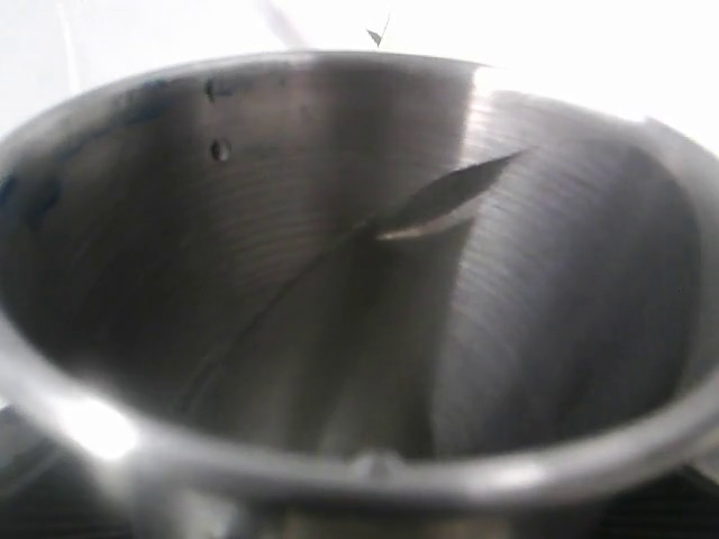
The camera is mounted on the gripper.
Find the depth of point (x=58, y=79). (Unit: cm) Point (x=58, y=79) sits about 38.7 cm away.
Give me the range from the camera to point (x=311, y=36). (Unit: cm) 60.2 cm.
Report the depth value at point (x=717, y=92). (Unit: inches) 13.5 in.
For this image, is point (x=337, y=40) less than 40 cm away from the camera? no
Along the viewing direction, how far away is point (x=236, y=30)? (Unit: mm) It's 525 mm away.
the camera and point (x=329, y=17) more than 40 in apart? no
